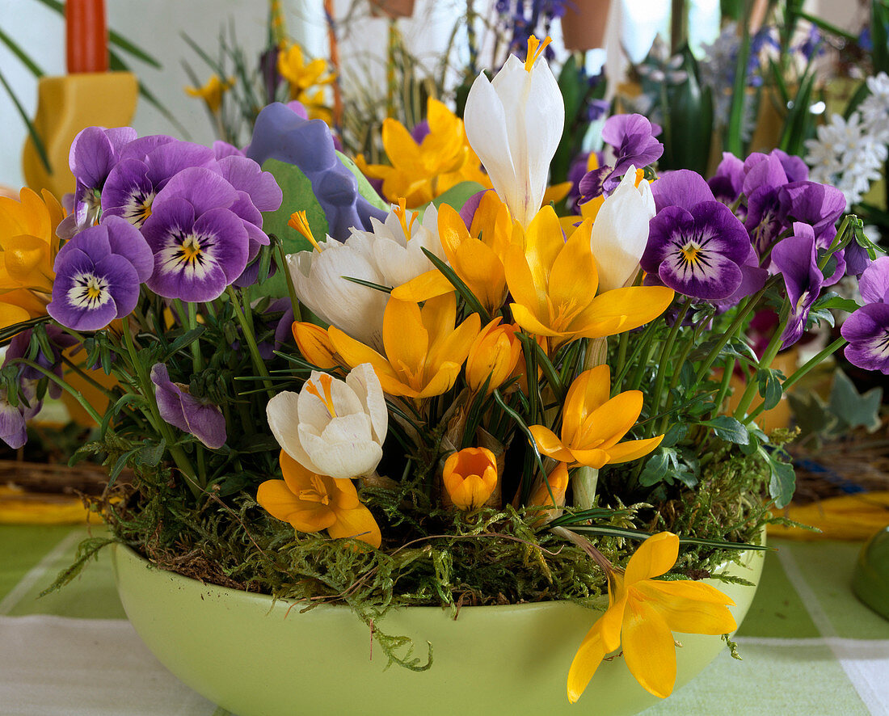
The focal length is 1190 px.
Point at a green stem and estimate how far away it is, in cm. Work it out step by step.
Position in the image: (157, 417)
Opposite edges: (124, 321), (196, 495)
Size in the image = √((196 - 124)² + (495 - 321)²) = 188 px
Physical size ≈ 8.5 cm
Depth = focal length × physical size / size in the image = 1190 × 8.5 / 188 = 53.8 cm
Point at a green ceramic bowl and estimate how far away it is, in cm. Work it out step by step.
Position in the image: (357, 674)
Opposite edges: (140, 634), (704, 665)
Size in the image = √((704 - 140)² + (665 - 634)²) = 565 px
Physical size ≈ 23.9 cm
Depth = focal length × physical size / size in the image = 1190 × 23.9 / 565 = 50.3 cm
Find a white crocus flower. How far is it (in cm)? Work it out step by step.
Position in the image: (516, 128)
Opposite edges: (516, 219), (532, 35)
Size in the image = √((532 - 516)² + (219 - 35)²) = 185 px
Physical size ≈ 7.6 cm
Depth = focal length × physical size / size in the image = 1190 × 7.6 / 185 = 48.9 cm
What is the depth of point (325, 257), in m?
0.483
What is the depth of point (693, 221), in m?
0.482
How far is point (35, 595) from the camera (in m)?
0.749
